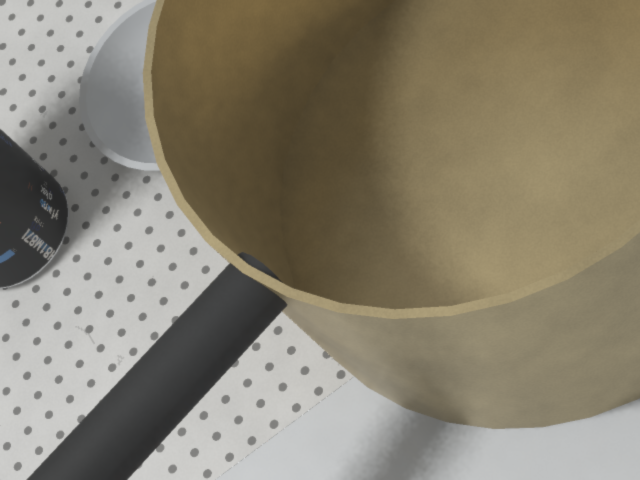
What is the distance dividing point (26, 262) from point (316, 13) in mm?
148

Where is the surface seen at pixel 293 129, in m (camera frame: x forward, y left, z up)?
(0.689, 0.010, 0.042)

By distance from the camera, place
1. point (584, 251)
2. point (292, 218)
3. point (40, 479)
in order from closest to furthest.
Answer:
1. point (40, 479)
2. point (584, 251)
3. point (292, 218)

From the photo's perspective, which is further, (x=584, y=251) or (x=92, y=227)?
(x=92, y=227)

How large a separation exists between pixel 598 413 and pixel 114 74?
244 mm

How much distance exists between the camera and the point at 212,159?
0.620 meters

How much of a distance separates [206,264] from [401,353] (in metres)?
0.150

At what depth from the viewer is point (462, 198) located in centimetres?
65.4

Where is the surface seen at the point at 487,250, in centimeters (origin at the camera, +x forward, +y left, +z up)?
(64.2, -6.0, -0.4)

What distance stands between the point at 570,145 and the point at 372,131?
7.7 cm

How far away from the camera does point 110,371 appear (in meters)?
0.680

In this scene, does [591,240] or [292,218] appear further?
[292,218]

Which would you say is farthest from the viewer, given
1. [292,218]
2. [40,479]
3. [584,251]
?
[292,218]

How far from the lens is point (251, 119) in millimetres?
657

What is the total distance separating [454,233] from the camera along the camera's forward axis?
0.649 metres

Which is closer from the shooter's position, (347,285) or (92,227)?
(347,285)

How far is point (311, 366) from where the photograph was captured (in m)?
0.652

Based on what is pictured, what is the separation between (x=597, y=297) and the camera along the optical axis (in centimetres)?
52.4

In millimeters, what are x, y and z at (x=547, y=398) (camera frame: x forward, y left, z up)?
(586, -74, -52)

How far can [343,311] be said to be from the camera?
1.723 ft

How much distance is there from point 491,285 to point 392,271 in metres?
0.038

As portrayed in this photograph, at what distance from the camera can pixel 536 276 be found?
63.1 cm

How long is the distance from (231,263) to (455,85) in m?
0.163
